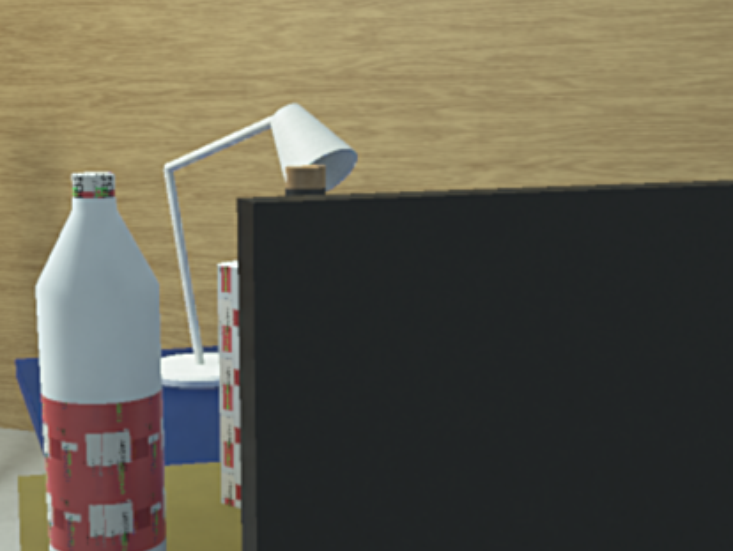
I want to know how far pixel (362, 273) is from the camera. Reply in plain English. Looks like 38.9 cm.
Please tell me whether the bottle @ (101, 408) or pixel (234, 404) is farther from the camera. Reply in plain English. I'd go with pixel (234, 404).
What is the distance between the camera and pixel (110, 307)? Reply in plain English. It's roughly 80.7 cm from the lens.
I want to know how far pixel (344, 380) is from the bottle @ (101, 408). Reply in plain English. roughly 46.2 cm
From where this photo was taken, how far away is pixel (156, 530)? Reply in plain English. The camera is 85.5 cm from pixel (156, 530).
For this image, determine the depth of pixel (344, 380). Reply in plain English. 39.2 cm or so.
